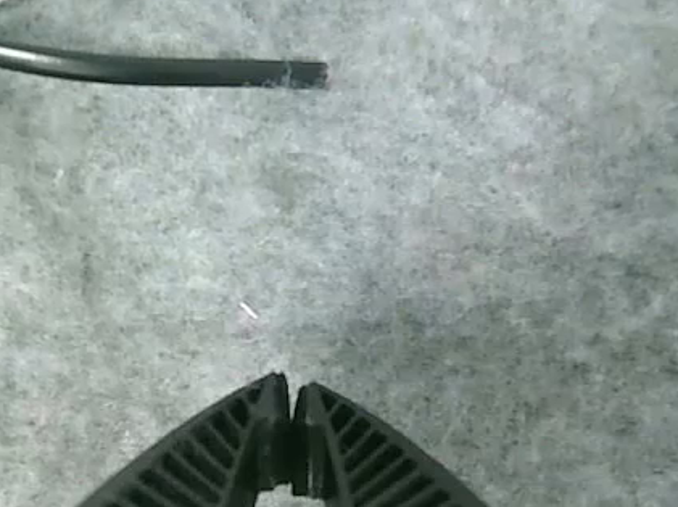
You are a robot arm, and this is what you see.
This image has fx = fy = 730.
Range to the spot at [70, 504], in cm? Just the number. 14.9
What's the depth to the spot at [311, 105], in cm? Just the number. 15.5
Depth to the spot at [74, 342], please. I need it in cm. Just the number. 15.3
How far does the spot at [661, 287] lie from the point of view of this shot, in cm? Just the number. 14.2
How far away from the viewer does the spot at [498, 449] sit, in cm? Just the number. 14.2
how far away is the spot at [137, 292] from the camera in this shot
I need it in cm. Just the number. 15.4
